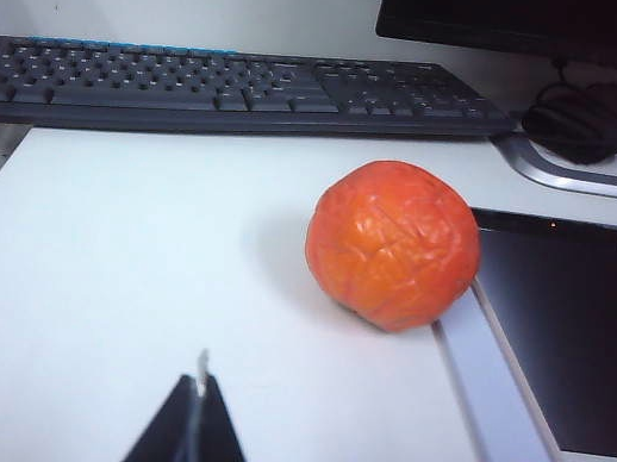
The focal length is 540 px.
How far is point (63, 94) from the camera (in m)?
0.376
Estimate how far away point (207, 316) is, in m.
0.246
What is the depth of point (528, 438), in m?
0.213
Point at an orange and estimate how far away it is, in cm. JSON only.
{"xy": [392, 236], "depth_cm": 21.8}
